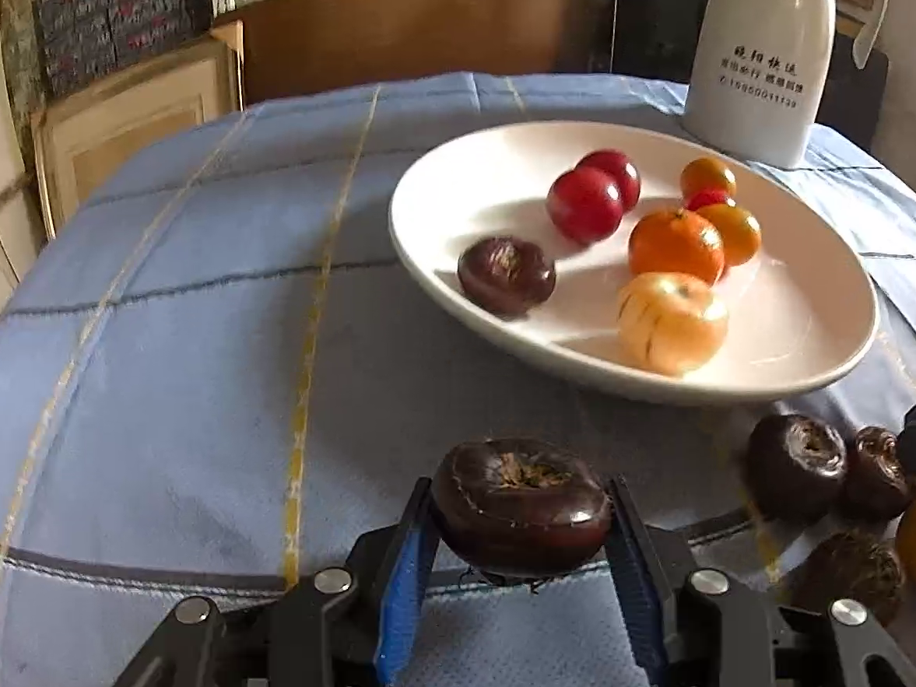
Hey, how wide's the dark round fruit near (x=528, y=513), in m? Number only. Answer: 0.038
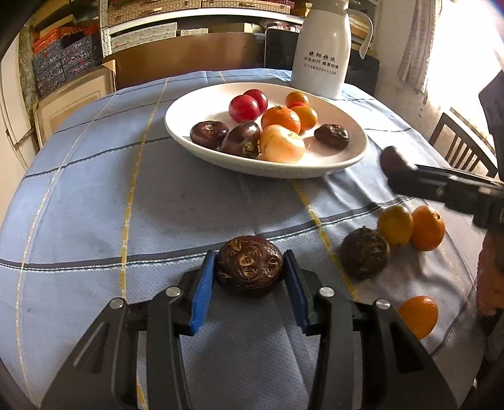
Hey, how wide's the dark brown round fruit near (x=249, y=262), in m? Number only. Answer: 0.038
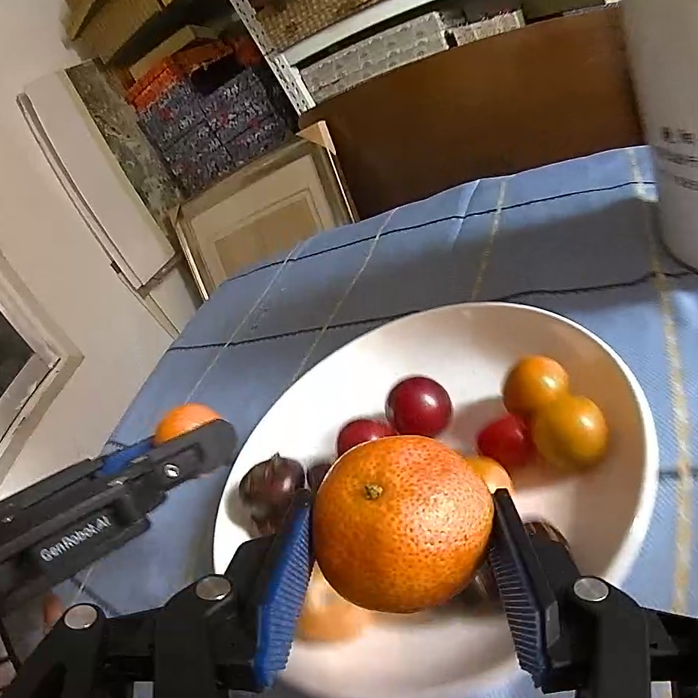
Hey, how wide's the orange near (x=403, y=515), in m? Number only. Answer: 0.043
